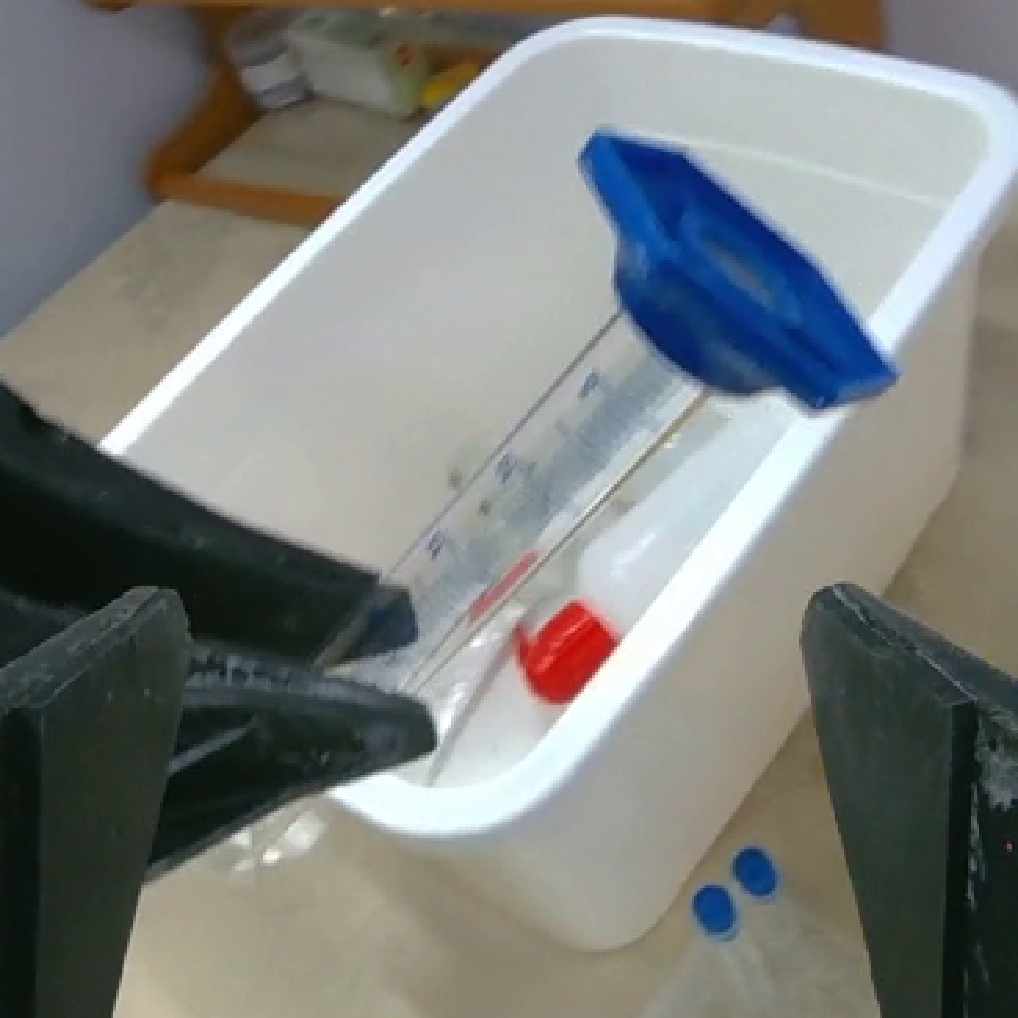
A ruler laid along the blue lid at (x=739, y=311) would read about 2.0 inches.
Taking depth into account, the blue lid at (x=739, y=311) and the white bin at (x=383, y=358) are 14.4 inches apart.
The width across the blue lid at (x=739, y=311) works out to 0.9 inches.
